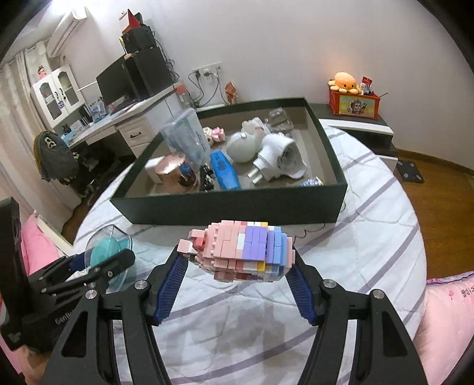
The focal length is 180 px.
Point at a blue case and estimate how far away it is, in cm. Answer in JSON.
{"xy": [226, 175], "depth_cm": 22.8}
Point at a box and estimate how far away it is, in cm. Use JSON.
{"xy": [363, 106], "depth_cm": 78.7}
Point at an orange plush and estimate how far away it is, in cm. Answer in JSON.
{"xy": [343, 83], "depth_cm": 74.9}
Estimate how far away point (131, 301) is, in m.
0.06
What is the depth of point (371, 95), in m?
0.74
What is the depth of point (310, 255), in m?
0.15
